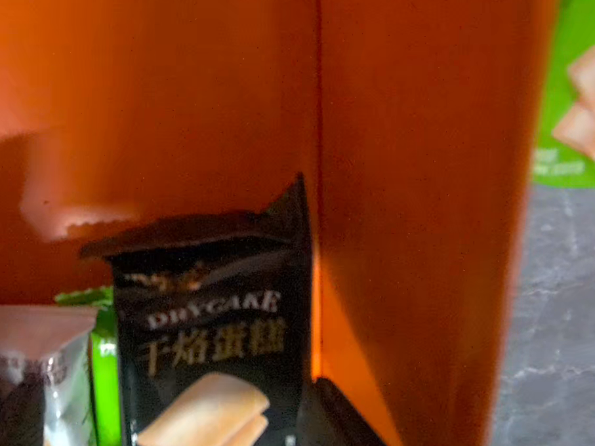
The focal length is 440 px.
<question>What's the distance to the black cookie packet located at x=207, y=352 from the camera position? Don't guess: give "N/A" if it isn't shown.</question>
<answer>~9.7 centimetres</answer>
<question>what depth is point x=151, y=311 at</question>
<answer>~9.1 centimetres</answer>
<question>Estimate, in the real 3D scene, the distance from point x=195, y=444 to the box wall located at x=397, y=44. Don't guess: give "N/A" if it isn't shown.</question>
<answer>~8.7 centimetres</answer>
